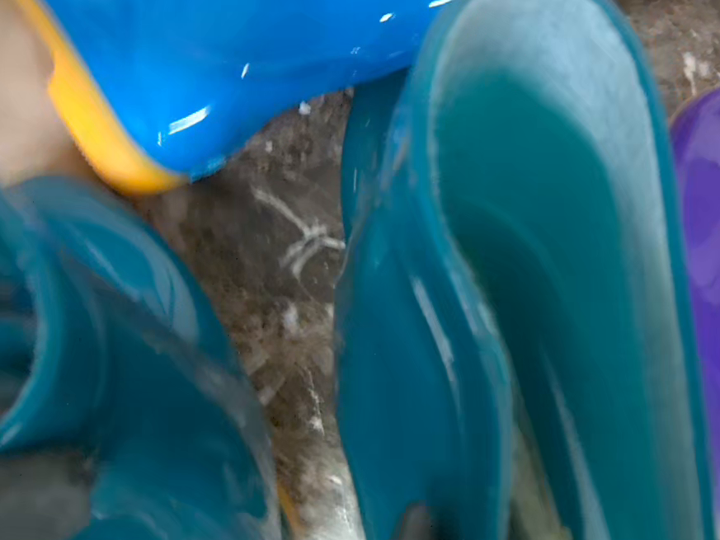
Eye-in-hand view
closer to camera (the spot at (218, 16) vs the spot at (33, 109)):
spot at (218, 16)
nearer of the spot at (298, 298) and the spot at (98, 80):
spot at (98, 80)
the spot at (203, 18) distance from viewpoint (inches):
11.2
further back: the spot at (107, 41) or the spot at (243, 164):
spot at (243, 164)
